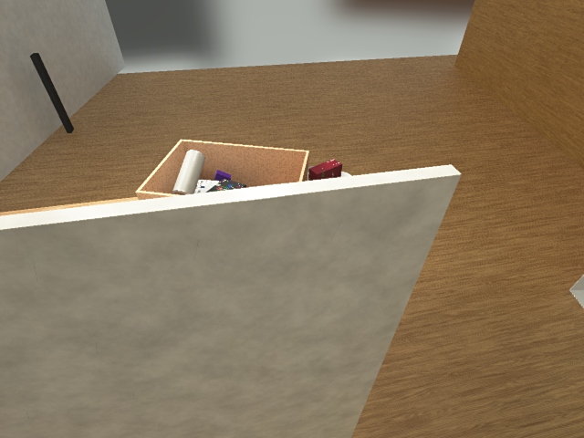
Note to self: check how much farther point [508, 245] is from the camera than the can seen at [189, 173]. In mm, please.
1346 millimetres.
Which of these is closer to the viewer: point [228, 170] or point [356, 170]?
Point [228, 170].
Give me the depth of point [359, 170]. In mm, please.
2888 millimetres.
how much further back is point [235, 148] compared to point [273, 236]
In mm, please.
581 millimetres.
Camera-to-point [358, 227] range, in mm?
385 millimetres.
